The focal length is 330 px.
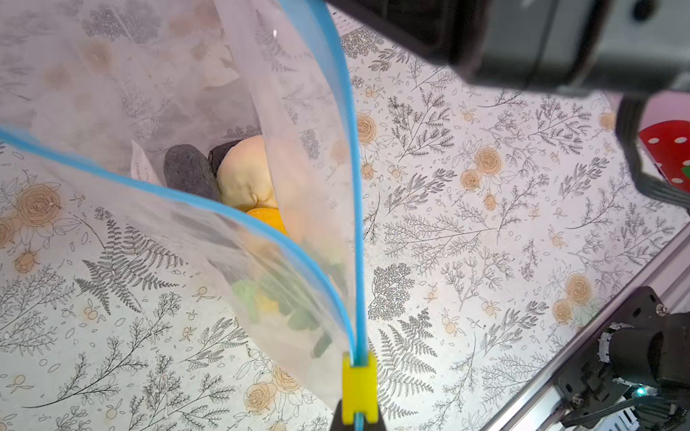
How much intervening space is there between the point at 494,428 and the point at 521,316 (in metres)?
0.131

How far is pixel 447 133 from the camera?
1.491 ft

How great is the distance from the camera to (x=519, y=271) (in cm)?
42.4

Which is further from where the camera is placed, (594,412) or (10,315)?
(594,412)

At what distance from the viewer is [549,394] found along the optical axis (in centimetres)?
39.1

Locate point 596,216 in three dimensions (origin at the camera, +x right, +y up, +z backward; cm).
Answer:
(36.7, -0.2, -46.0)

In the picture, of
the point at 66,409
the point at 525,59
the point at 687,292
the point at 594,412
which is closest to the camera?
the point at 525,59

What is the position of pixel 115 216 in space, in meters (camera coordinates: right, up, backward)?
(-0.250, -0.002, -0.370)

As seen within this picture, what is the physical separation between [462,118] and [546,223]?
0.595ft

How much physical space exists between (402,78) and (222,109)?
242 mm

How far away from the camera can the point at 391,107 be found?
45.1 centimetres

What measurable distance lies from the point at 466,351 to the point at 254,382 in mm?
250

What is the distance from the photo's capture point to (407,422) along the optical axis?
1.194 feet

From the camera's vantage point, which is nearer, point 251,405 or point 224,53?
point 251,405

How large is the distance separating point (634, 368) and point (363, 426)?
43.5 centimetres

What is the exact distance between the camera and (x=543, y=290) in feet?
1.387

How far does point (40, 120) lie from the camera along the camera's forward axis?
0.384m

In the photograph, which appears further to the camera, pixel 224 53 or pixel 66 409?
pixel 224 53

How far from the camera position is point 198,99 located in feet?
1.363

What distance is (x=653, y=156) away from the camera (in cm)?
54.1

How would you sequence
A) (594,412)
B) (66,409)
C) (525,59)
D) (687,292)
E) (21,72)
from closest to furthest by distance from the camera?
(525,59)
(66,409)
(594,412)
(21,72)
(687,292)

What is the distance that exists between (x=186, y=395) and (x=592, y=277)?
525 mm

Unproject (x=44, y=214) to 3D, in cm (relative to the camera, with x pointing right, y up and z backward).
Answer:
(-31.9, 0.2, -36.3)
